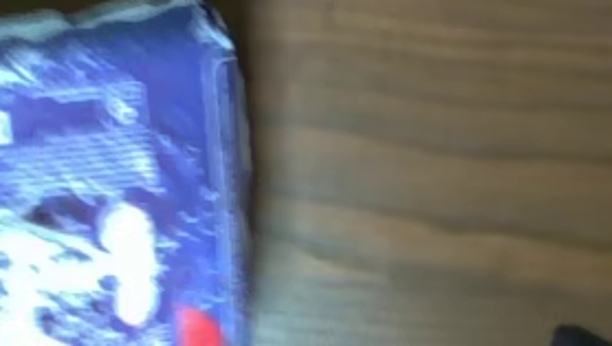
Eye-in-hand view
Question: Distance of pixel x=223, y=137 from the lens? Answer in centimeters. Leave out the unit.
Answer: 17.8

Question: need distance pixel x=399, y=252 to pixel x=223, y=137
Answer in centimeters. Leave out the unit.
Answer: 10.0

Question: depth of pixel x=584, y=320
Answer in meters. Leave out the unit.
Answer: 0.272

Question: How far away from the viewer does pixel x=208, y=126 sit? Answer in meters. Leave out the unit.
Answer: 0.176

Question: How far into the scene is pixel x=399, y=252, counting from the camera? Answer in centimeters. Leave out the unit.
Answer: 25.6

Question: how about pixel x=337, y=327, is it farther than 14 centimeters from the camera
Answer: yes

